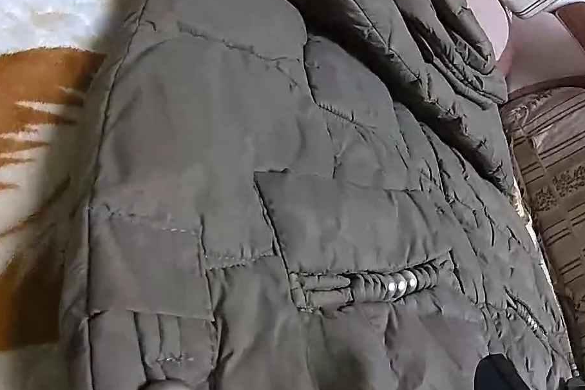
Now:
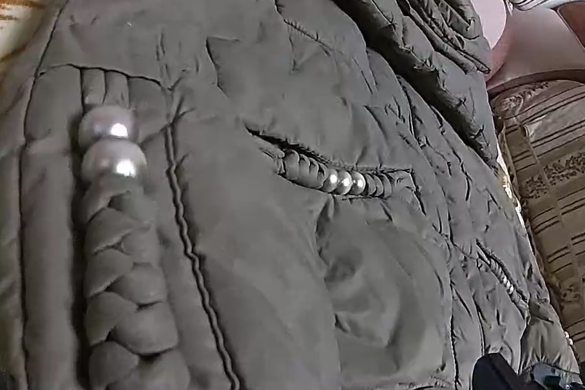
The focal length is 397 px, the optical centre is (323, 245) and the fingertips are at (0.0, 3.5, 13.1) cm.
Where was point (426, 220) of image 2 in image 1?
[466, 298]
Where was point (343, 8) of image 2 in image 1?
[369, 64]
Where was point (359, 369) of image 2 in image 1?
out of view
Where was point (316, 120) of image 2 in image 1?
[370, 236]
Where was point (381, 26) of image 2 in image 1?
[407, 82]
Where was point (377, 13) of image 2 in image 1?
[404, 70]
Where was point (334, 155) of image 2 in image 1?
[389, 262]
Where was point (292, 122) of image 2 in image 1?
[351, 248]
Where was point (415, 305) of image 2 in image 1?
out of view
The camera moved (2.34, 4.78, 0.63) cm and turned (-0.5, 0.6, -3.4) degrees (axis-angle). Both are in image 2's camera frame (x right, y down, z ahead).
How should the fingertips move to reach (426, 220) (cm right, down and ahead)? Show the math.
Same point in image 1: (466, 298)
Lens distortion: small
Without the rotation = (466, 298) rotated by (0.5, -0.6, 3.4) degrees = (458, 303)
Disparity in y = 303 - 220 = 83 px
Pixels from centre = 303 - 245 = 58 px
Depth = (focal length * move down - pixels from centre * move ahead) / disparity = (397 * 4.78 - 58 * 0.63) / 83 = (1897.66 - 36.54) / 83 = 1861.12 / 83 = 22.4 cm
Right of the camera ≈ 6.0 cm
Down from the camera ≈ -1.5 cm
From the fingertips = (right, down, depth) - fingertips = (6.0, -1.5, 22.4) - (0.0, 3.5, 13.1) = (6.0, -5.0, 9.3) cm
If I closed now, would that point be between the fingertips? no
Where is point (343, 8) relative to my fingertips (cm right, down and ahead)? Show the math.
Same point in image 1: (369, 64)
Lens distortion: too large to triangulate
Depth ≈ 25.7 cm
Right of the camera ≈ 1.5 cm
Down from the camera ≈ -17.7 cm
From the fingertips = (right, down, depth) - fingertips = (1.5, -17.7, 25.7) - (0.0, 3.5, 13.1) = (1.5, -21.2, 12.6) cm
If I closed now, would that point be between the fingertips? no
